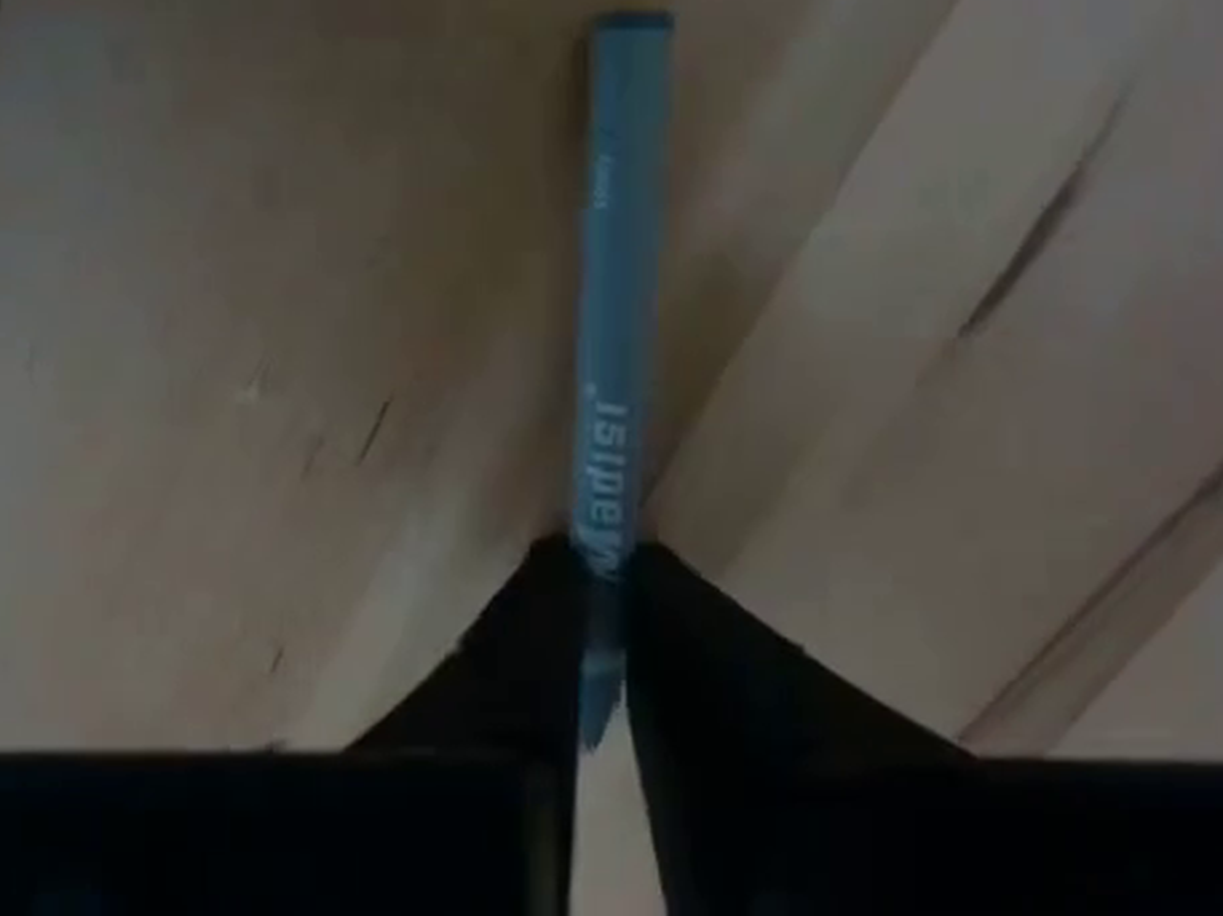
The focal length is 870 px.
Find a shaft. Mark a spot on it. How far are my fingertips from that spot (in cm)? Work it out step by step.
Where the fingertips would meet: pixel (615, 593), depth ≈ 11.0 cm
Shaft: pixel (603, 528), depth ≈ 9.8 cm
Forward = object depth - fingertip depth = 9.8 - 11.0 = -1.2 cm
Right of the fingertips ≈ -0.2 cm
Down from the fingertips ≈ -0.9 cm
Straight-line distance = √(forward² + right² + down²) = √((-1.2)² + (-0.2)² + (-0.9)²) = 1.5 cm
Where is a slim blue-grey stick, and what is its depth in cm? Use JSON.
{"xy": [608, 301], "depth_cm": 8.9}
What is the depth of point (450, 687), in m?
0.07
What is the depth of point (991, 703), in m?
0.11
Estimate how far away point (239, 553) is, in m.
0.10
